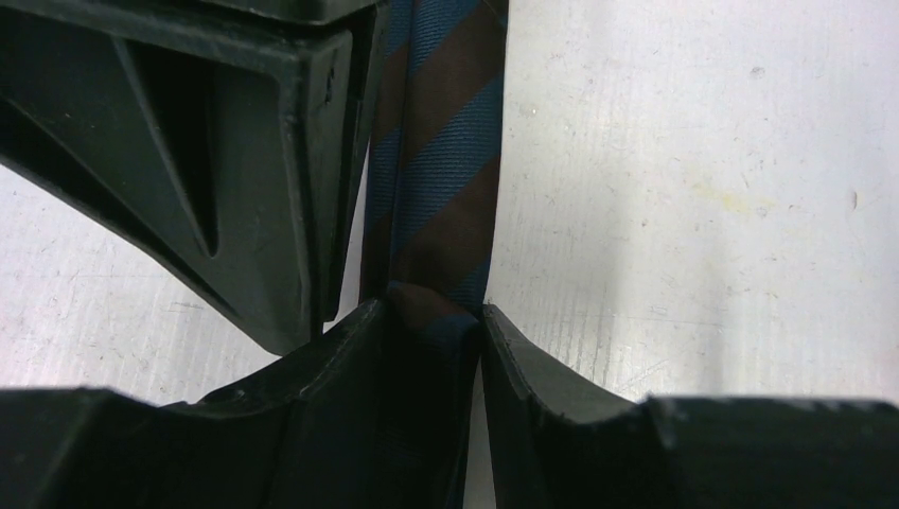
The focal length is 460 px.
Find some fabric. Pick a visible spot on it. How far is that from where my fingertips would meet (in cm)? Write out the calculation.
Where the fingertips would meet: at (431, 312), depth ~ 14.9 cm
Fabric: at (438, 113), depth ~ 15.4 cm
Forward = object depth - fingertip depth = 15.4 - 14.9 = 0.5 cm
Right of the fingertips ~ 0.2 cm
Down from the fingertips ~ -6.6 cm
Total distance = sqrt(forward**2 + right**2 + down**2) = sqrt(0.5**2 + 0.2**2 + (-6.6)**2) = 6.6 cm
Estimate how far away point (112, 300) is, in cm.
15.4
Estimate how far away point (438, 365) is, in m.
0.139
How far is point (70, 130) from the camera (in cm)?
7.7
